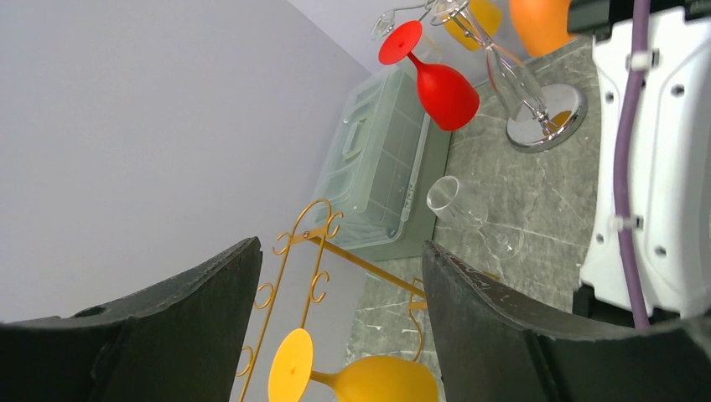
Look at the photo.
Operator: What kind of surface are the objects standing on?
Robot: A grey, stone-patterned surface
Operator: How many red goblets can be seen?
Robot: One
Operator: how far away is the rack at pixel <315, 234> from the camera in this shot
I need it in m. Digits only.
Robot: 0.455
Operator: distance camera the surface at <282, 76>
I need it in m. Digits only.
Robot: 0.847
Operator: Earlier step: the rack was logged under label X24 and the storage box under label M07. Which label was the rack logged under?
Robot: X24
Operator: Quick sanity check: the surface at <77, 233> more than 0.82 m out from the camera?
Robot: No.
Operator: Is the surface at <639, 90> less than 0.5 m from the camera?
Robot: Yes.
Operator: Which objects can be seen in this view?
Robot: Coloured goblets, a clear glass, metal racks, a lidded plastic box, a white robot part with a purple cable
